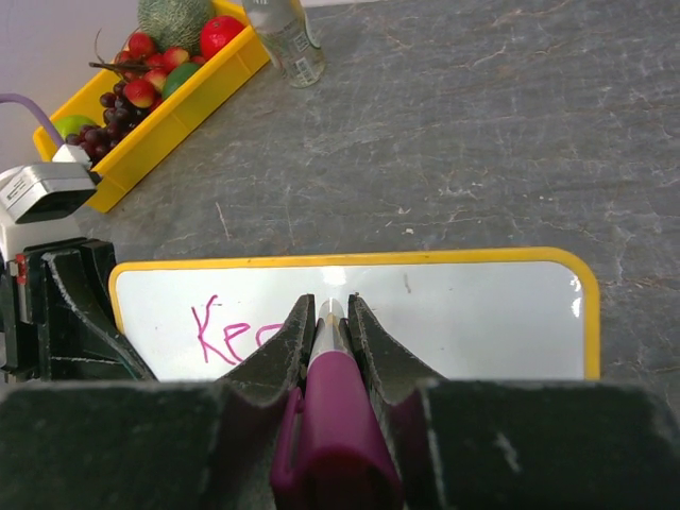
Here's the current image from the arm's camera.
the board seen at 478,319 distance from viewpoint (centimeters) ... 19.7
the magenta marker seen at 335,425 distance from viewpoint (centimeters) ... 6.8
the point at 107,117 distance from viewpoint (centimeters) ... 61.3
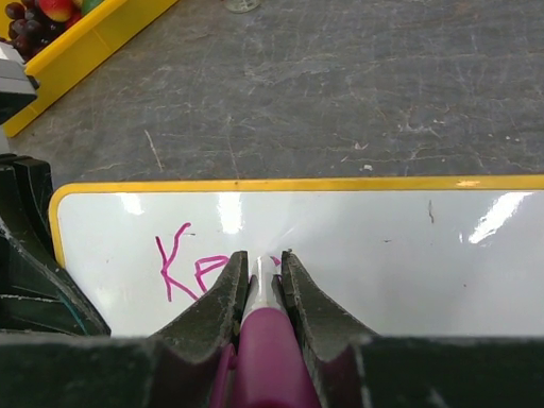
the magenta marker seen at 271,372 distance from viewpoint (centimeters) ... 7.0
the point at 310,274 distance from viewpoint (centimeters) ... 20.8
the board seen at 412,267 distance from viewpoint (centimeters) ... 19.1
